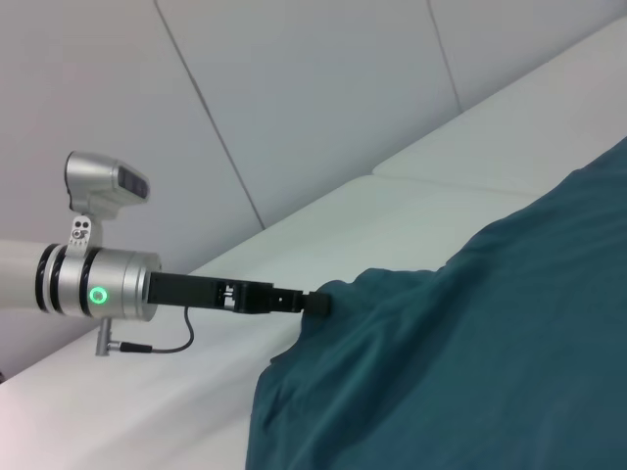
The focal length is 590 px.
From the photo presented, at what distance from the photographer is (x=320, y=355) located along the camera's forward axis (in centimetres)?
47.7

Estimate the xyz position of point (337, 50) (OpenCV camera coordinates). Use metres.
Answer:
(0.027, -0.278, 0.884)

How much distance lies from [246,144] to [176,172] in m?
0.11

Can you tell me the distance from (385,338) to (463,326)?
59mm

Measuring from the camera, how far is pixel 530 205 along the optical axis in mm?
575

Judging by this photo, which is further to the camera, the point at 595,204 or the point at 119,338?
the point at 119,338

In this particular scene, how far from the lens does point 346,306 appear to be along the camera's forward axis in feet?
1.72

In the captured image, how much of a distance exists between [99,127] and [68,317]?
0.839 ft

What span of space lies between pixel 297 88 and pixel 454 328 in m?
0.53

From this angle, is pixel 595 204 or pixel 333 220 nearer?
pixel 595 204

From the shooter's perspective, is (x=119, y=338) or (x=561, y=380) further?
(x=119, y=338)

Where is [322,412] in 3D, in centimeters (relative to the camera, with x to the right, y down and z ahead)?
(0.2, 12.2, 41.4)

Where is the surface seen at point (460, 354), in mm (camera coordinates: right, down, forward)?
(98, 82, 414)

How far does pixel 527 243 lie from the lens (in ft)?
1.69

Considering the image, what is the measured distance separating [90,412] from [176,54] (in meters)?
0.47

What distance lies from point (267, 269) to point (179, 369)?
180 millimetres

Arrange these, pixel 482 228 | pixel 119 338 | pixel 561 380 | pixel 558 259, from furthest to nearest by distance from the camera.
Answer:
pixel 119 338
pixel 482 228
pixel 558 259
pixel 561 380

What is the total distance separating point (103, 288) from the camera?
436 millimetres

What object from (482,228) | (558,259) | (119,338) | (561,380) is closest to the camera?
(561,380)

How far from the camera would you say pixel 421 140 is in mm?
925

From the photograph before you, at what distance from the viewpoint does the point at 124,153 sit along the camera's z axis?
0.80 meters

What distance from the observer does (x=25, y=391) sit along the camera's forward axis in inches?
27.14

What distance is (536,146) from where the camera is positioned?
71.3cm
